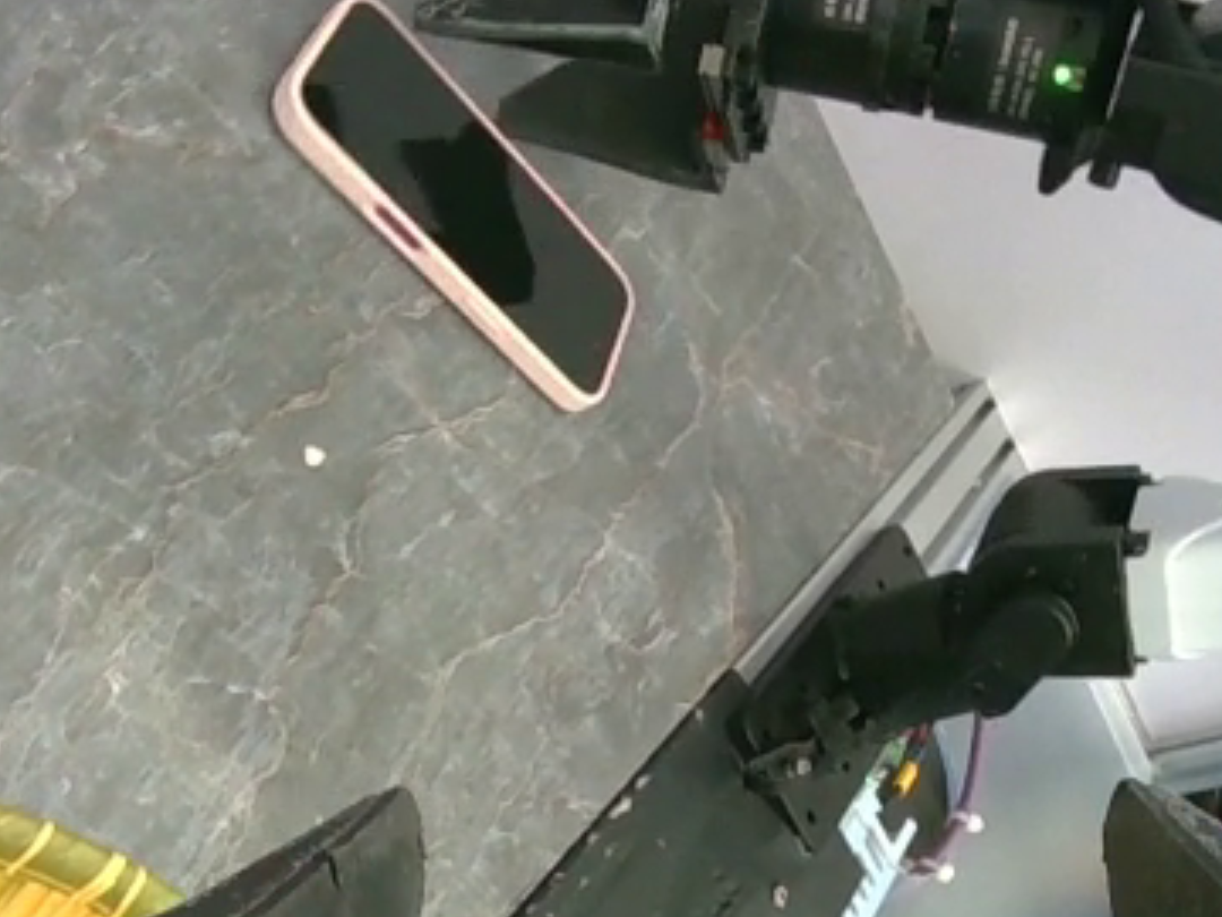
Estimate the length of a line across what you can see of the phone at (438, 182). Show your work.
True size ≈ 15.5 cm
Endpoints: (307, 42), (613, 370)
Size in the image = sqrt((613 - 307)^2 + (370 - 42)^2) = 449 px
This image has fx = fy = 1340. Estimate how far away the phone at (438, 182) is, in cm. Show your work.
Depth = focal length * true size / size in the image = 1340 * 15.5 / 449 = 46.3 cm
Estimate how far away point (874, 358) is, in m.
0.73
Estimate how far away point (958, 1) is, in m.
0.40
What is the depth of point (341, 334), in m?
0.42
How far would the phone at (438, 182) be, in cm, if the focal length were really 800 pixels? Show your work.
Depth = focal length * true size / size in the image = 800 * 15.5 / 449 = 27.6 cm
